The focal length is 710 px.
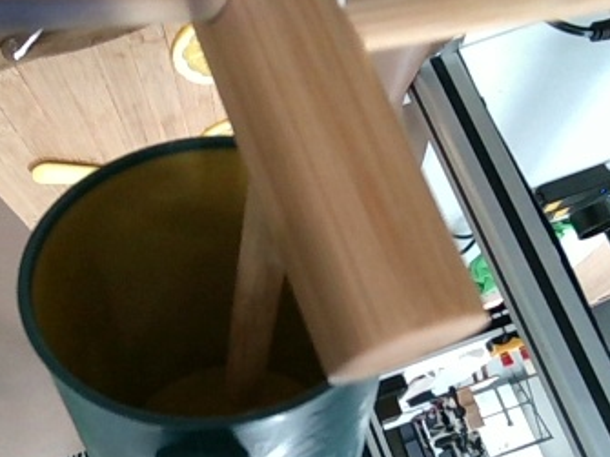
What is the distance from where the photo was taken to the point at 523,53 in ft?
2.264

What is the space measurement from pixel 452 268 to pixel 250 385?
87 mm

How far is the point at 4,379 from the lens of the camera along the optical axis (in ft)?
3.131

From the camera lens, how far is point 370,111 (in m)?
0.105

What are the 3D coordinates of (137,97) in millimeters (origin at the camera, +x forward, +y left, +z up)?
(487, 115, 89)

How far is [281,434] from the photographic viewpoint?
0.130 metres

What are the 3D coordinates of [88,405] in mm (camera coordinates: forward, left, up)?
(128, 41, -33)

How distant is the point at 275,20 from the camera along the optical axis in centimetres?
10.9

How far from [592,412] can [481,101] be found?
10.16 inches

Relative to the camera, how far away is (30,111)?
454mm

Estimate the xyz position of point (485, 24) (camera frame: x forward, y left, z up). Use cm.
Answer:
(11.6, -2.8, 3.1)

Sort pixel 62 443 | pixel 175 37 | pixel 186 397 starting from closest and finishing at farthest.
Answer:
pixel 186 397, pixel 175 37, pixel 62 443

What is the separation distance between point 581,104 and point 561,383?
17.77 inches

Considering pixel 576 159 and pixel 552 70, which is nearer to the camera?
pixel 552 70

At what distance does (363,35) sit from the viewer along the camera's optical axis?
0.382ft

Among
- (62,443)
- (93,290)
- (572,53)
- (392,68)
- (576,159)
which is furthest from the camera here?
(62,443)

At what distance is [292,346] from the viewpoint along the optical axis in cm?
17.5

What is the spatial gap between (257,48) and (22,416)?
3.944ft

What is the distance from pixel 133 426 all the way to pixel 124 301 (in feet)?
0.224

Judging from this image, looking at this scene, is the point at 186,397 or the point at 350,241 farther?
the point at 186,397

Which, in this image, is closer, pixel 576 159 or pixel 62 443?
pixel 576 159

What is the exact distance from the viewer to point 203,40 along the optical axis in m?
0.117

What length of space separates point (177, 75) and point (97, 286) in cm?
32.6
